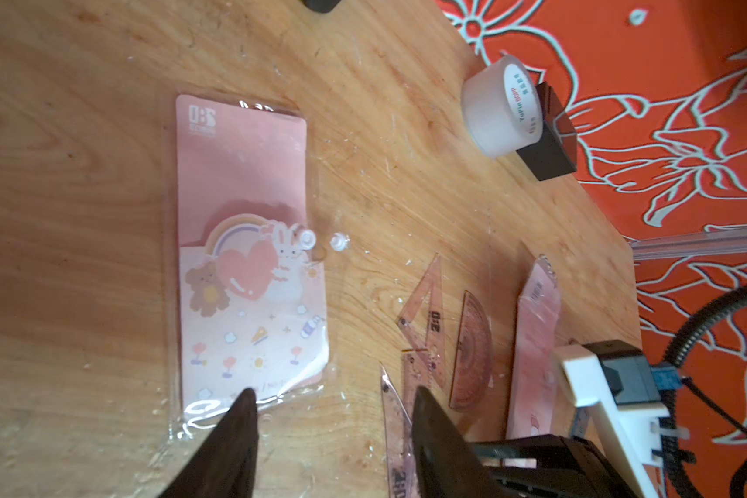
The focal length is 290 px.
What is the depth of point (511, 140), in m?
0.329
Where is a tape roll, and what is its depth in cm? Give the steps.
Location: (501, 105)
Endpoints: (486, 68), (516, 149)
Size in the image = √((516 - 486)² + (149 - 68)²) = 86 px
Actual size ≈ 9.1 cm
Depth = focal length · actual size / size in the image = 290 · 9.1 / 86 = 30.7 cm
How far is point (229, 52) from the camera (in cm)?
18.9
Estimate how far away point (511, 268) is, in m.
0.349
